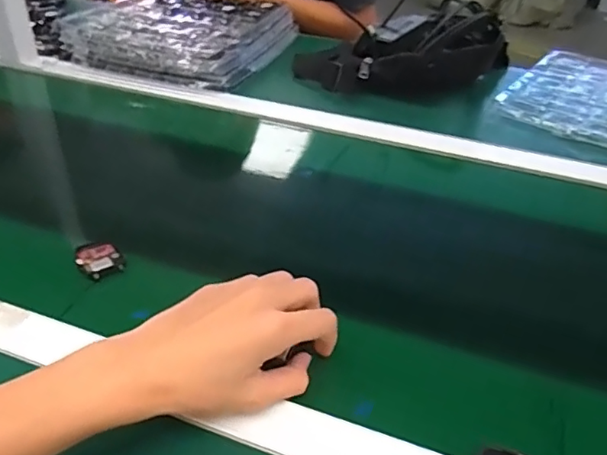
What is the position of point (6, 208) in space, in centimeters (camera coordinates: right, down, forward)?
(-85.7, -5.6, 162.8)

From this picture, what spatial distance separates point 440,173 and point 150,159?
79.7 cm

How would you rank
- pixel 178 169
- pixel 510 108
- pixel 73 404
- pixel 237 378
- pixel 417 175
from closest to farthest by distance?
pixel 73 404 → pixel 237 378 → pixel 510 108 → pixel 417 175 → pixel 178 169

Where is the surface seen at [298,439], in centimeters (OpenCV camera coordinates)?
(-0.4, 13.8, 36.9)

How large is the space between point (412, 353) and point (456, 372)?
9.5 centimetres

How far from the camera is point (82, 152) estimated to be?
1.342 meters

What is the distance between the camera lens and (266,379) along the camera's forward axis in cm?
38.1

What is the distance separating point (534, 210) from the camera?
99.5 cm

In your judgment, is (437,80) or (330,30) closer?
(437,80)

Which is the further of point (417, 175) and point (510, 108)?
point (417, 175)

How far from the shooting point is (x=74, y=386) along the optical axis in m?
0.319

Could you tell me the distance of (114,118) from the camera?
886 mm

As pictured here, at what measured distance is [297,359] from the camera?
1.353 ft

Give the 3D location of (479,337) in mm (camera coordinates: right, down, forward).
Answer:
(393, 246, 1279)

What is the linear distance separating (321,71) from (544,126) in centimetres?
32.1

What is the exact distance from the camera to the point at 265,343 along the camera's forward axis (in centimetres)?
36.7

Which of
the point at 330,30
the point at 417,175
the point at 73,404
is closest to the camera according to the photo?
the point at 73,404

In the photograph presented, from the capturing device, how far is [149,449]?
1.193ft

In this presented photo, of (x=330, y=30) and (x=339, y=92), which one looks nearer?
(x=339, y=92)

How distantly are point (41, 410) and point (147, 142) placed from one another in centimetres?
119.4

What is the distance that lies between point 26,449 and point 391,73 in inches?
26.88

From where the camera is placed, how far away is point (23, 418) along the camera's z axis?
30.0 cm

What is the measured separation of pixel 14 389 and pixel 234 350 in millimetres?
127
